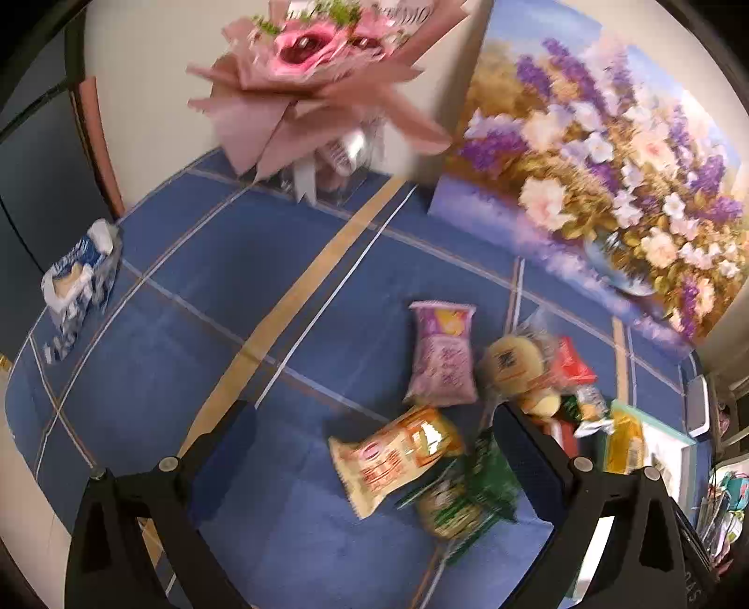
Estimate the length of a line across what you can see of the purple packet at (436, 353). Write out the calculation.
Physical span ≈ 5.2 cm
Endpoints: (413, 352), (472, 355)
Apparent span = sqrt((472 - 413)^2 + (355 - 352)^2) = 59 px
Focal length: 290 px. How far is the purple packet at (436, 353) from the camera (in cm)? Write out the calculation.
Depth = focal length * physical span / apparent span = 290 * 5.2 / 59 = 25.6 cm
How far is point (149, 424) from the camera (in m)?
0.195
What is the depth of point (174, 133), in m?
0.412
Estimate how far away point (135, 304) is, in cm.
25.9
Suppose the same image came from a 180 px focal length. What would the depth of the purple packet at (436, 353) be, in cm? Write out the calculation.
Depth = focal length * physical span / apparent span = 180 * 5.2 / 59 = 15.9 cm
